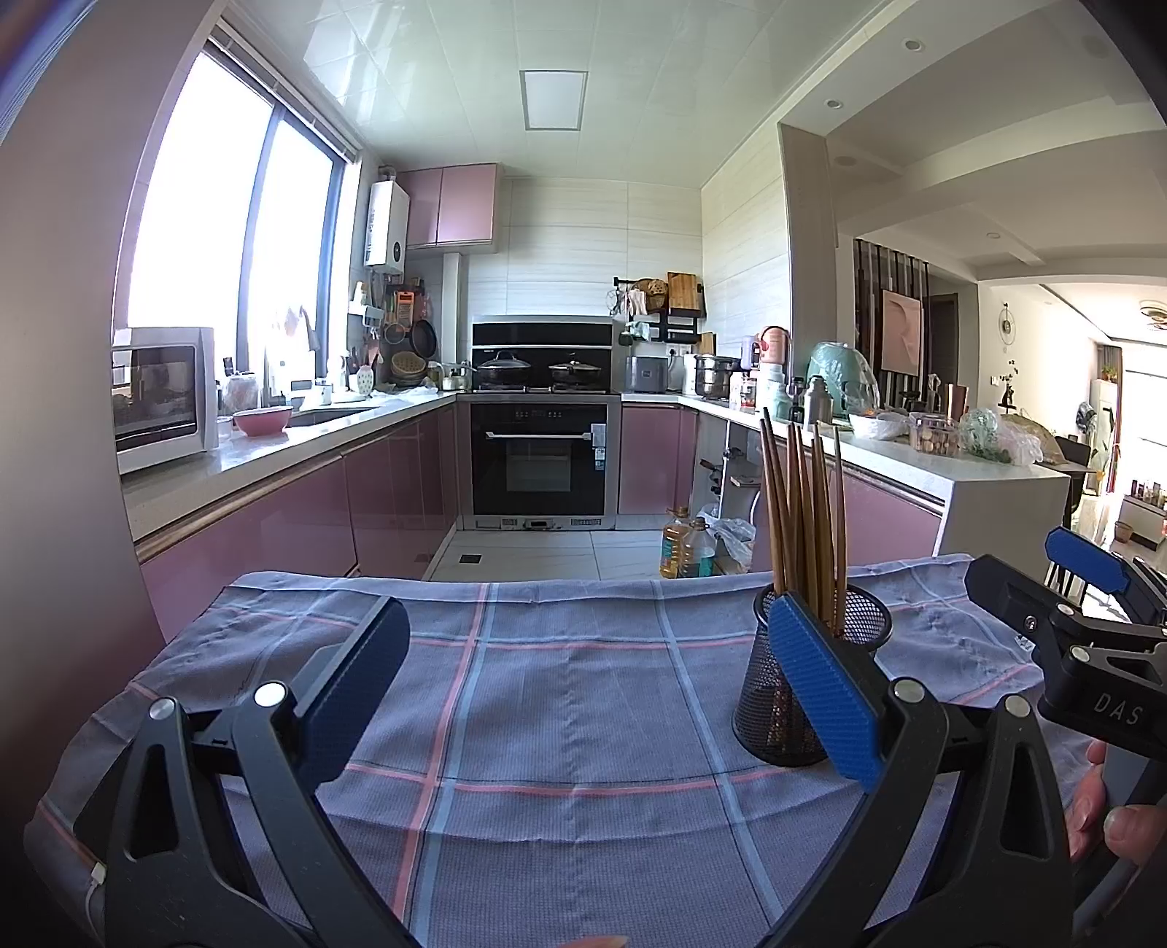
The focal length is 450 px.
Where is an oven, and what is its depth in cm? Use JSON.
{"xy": [540, 469], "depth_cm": 245.2}
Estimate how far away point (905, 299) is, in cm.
289.5
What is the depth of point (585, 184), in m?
2.583
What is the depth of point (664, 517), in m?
2.566
